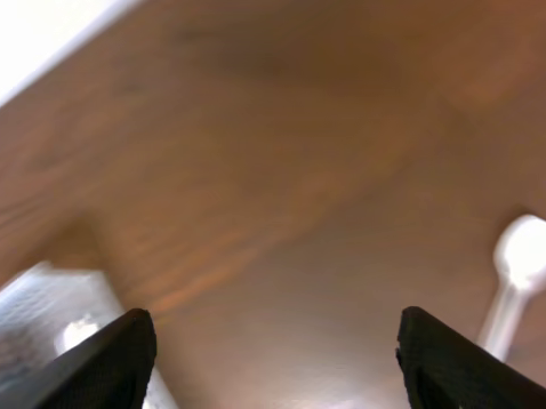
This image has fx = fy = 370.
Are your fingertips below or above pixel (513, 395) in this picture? above
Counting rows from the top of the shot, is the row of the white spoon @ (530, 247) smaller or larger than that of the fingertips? smaller
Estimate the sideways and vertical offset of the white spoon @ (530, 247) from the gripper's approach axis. right by 241 mm; down by 109 mm
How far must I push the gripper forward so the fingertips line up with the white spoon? 223 mm
